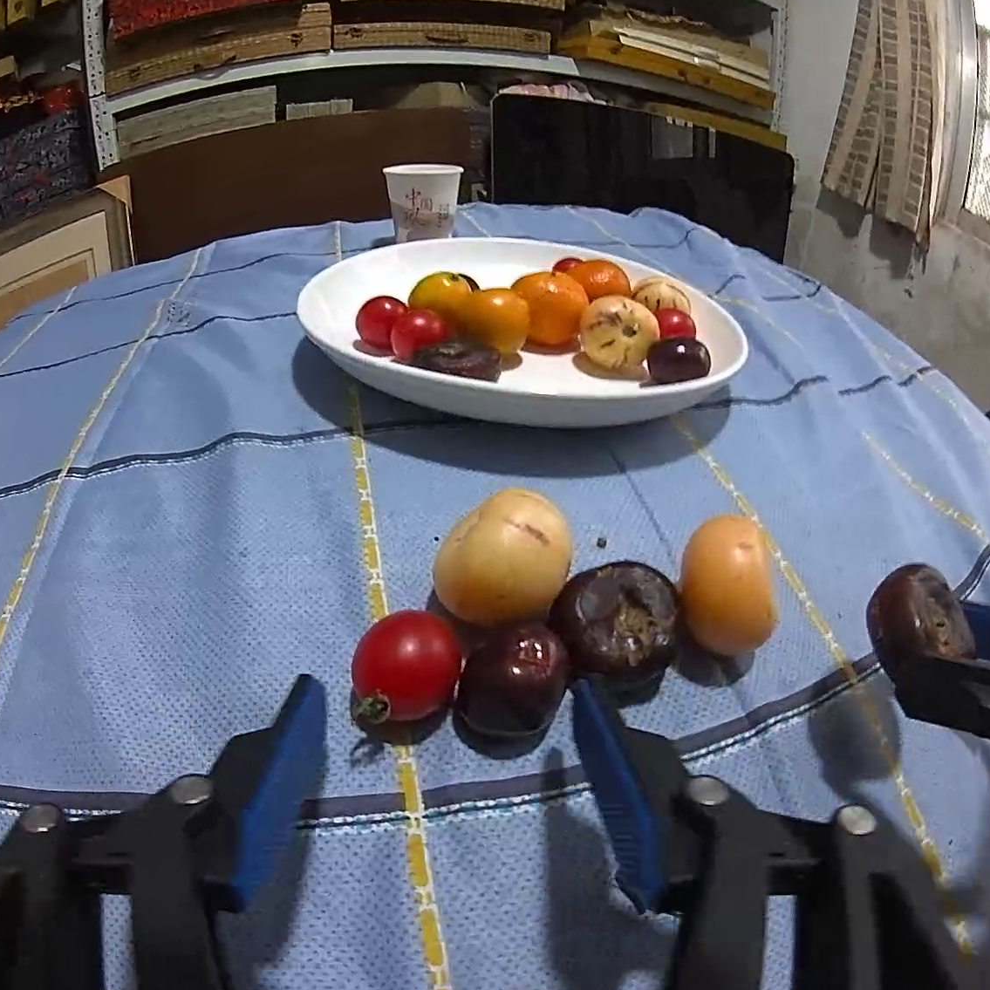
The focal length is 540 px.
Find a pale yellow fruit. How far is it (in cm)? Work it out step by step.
Position in the image: (501, 567)
Opposite edges: (465, 620), (547, 498)
Apparent size = √((547 - 465)² + (620 - 498)²) = 147 px
Actual size ≈ 4.1 cm
Depth = focal length × actual size / apparent size = 540 × 4.1 / 147 = 15.1 cm
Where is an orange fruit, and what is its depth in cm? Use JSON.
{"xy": [554, 299], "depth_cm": 25.8}
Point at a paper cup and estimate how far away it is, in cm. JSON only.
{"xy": [423, 194], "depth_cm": 39.5}
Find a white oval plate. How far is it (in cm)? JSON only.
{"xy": [540, 394], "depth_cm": 19.0}
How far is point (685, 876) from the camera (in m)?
0.060
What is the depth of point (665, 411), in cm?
21.4
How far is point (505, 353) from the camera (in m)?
0.255
